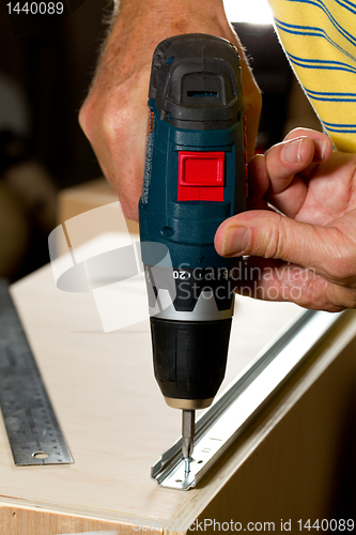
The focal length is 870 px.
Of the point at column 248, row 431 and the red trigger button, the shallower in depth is the red trigger button.
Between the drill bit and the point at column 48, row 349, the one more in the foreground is the drill bit.
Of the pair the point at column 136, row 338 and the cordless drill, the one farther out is the point at column 136, row 338.
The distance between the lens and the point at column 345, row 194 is 55 centimeters.
